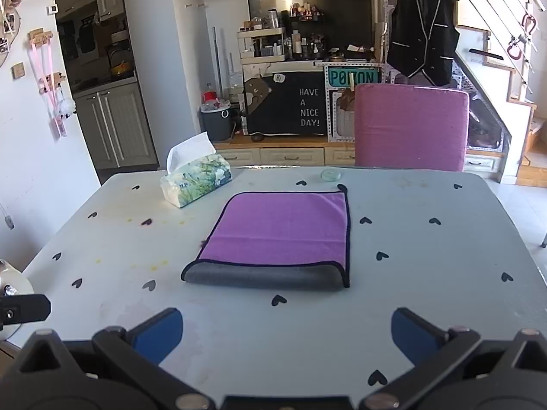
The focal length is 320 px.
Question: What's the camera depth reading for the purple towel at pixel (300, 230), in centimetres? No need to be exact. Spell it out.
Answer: sixty-eight centimetres

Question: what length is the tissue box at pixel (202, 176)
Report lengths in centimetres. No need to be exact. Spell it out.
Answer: nineteen centimetres

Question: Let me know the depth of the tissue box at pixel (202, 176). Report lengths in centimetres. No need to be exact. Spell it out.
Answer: eighty centimetres

